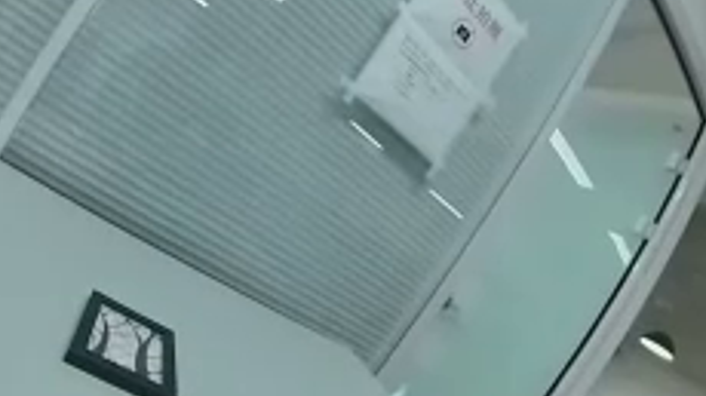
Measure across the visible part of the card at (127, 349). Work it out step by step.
Real size ~ 11.4 cm
Edges: (78, 324), (177, 374)
Size in the image = sqrt((177 - 78)**2 + (374 - 324)**2) = 111 px
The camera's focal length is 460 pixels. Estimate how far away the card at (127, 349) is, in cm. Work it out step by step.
Depth = focal length * real size / size in the image = 460 * 11.4 / 111 = 47.2 cm
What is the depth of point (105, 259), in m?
0.681
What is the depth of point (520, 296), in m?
1.599
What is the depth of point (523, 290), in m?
1.596
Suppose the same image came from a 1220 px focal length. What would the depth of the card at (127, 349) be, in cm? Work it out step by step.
Depth = focal length * real size / size in the image = 1220 * 11.4 / 111 = 125.3 cm
